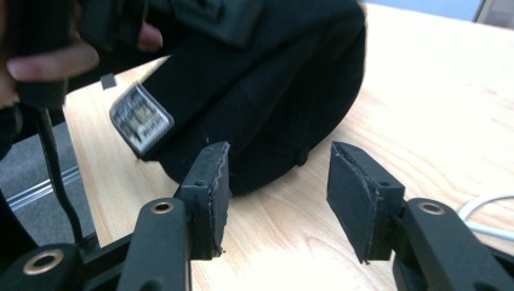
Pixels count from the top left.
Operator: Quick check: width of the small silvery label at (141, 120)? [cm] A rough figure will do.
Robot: 4
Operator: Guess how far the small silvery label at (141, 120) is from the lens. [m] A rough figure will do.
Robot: 0.17
